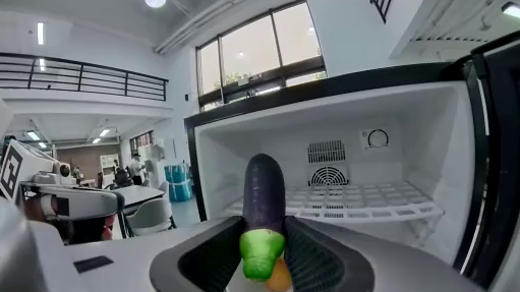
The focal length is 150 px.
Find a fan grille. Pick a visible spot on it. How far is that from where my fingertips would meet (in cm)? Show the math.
Where the fingertips would meet: pixel (254, 211), depth: about 10.7 cm
Fan grille: pixel (328, 175), depth: about 34.0 cm
Forward = object depth - fingertip depth = 34.0 - 10.7 = 23.3 cm
Right of the fingertips: about 15.6 cm
Down from the fingertips: about 3.1 cm
Distance = sqrt(forward^2 + right^2 + down^2) = sqrt(23.3^2 + 15.6^2 + 3.1^2) = 28.2 cm
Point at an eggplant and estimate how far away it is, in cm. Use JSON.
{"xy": [262, 242], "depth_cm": 8.8}
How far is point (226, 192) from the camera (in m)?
0.289
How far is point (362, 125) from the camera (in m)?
0.309
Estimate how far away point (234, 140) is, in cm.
32.8
